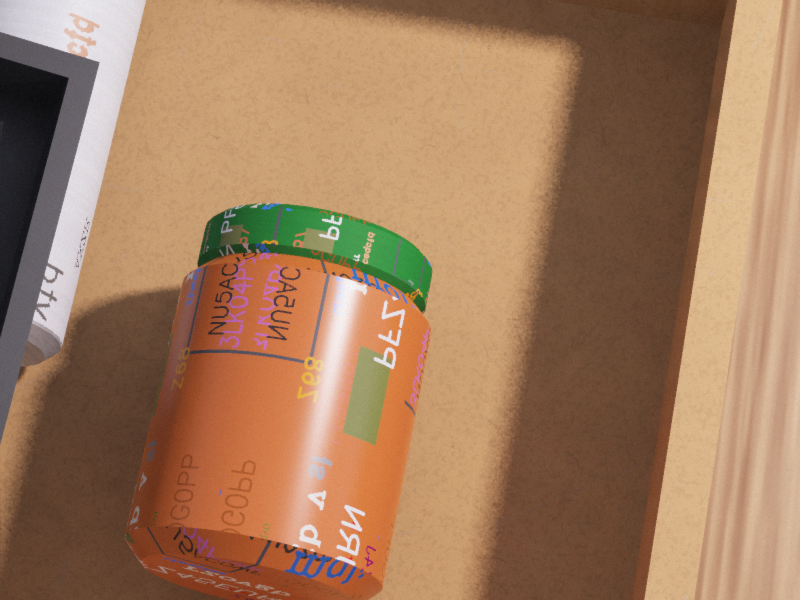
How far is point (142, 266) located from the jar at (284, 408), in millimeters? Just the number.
111

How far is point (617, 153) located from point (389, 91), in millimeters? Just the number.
75

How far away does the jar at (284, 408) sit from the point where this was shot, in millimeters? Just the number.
624

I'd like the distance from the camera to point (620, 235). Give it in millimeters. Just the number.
716

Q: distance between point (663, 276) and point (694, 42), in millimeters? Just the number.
80

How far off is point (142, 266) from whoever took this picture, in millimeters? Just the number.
715

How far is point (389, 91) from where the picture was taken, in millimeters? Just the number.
732

